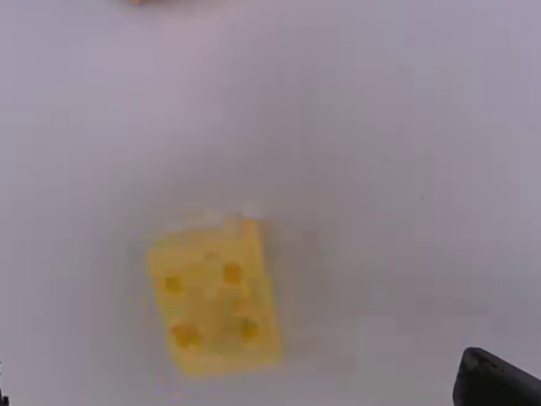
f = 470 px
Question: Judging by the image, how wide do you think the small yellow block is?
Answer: 1.3 inches

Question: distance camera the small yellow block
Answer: 5.1 inches

